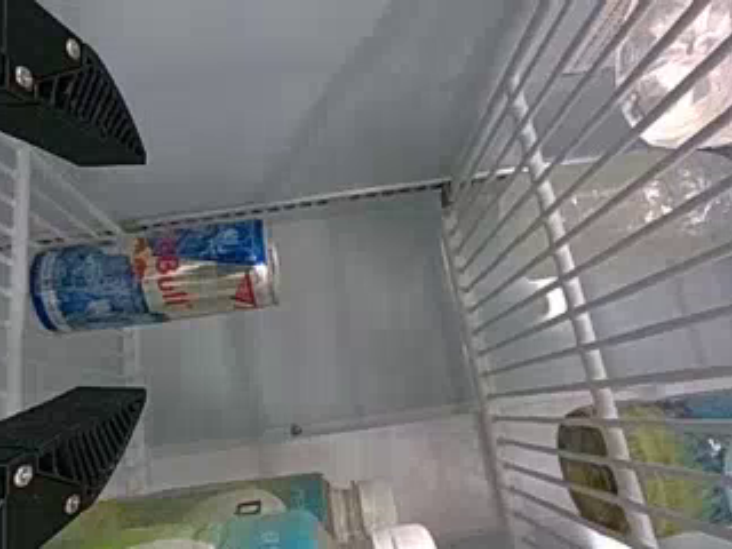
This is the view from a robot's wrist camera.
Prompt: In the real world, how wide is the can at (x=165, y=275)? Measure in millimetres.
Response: 52 millimetres

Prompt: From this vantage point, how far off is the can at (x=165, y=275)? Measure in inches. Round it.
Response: 10 inches

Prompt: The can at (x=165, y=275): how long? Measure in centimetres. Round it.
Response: 13 centimetres

